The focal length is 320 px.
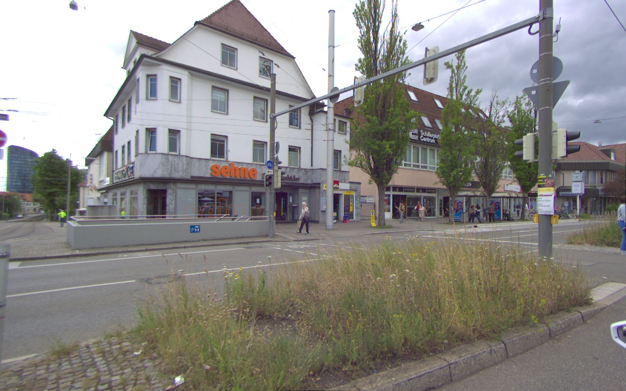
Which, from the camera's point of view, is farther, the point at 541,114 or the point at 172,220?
the point at 172,220

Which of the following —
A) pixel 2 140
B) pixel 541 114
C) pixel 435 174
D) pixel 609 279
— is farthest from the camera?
pixel 435 174

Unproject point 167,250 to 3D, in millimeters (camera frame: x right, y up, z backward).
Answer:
(-5025, -1719, -10909)

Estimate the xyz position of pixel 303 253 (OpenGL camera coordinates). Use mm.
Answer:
(-361, -1595, -9679)

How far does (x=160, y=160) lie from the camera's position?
59.6ft

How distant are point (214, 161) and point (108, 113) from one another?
15.8 m

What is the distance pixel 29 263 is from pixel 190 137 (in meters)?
12.5

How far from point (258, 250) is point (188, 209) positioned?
429 inches

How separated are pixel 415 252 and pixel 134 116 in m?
22.4

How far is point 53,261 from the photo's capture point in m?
8.57

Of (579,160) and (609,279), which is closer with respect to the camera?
(609,279)

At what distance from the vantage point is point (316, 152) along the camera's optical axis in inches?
992

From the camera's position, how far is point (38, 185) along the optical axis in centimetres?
7612

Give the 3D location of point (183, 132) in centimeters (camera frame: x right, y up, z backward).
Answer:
(-780, 369, -1895)

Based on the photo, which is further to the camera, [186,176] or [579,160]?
[579,160]

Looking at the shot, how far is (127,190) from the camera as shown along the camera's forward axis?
22292mm

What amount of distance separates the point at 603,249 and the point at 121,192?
27.0 m

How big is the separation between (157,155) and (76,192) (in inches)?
2658

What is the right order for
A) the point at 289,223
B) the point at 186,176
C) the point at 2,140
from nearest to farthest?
1. the point at 2,140
2. the point at 186,176
3. the point at 289,223

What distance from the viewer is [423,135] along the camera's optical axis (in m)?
31.4

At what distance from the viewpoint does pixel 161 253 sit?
9.87 meters

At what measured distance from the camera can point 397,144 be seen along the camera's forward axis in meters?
22.1

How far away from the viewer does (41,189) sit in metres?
76.3
